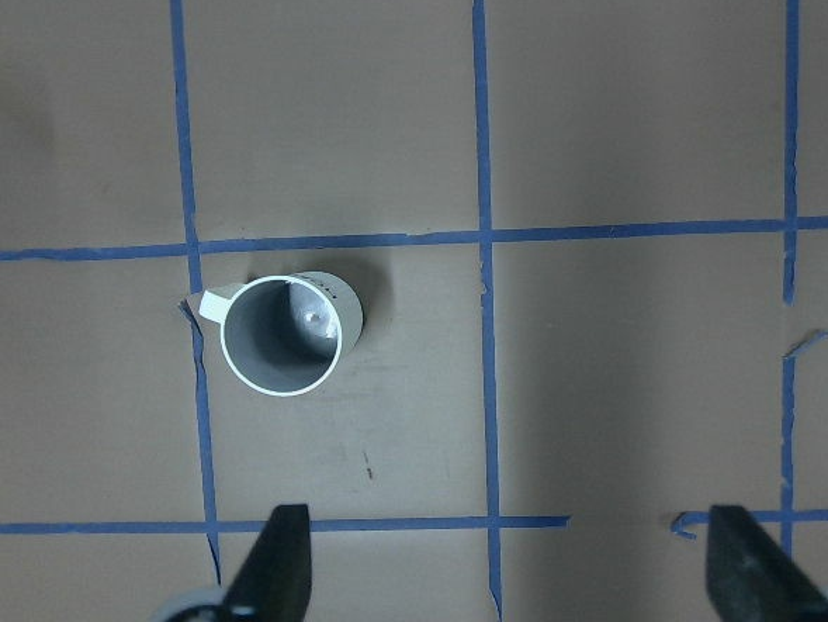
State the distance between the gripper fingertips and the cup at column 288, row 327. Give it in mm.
About 408 millimetres
